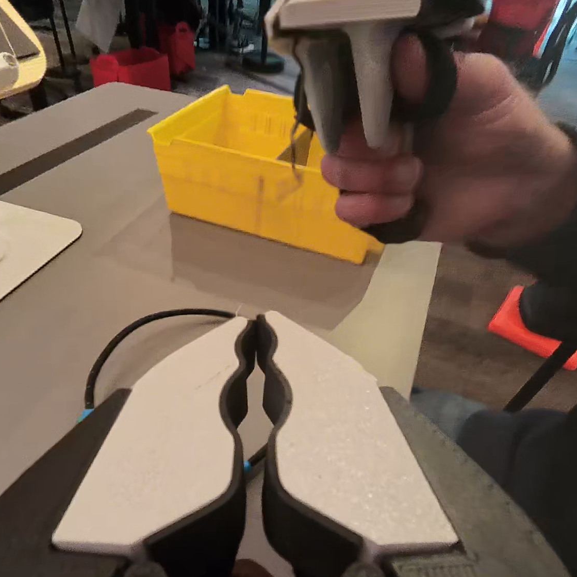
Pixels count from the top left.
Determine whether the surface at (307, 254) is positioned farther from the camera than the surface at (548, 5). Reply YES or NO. NO.
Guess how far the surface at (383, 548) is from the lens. 2.3 in.
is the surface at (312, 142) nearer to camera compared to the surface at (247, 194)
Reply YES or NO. NO.
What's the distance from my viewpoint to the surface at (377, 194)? 9.8 in.
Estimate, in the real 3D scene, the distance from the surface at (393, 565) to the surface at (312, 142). 24.7 in.
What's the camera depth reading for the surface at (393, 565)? 2.2 in.
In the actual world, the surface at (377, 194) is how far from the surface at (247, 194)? 11.1 in.
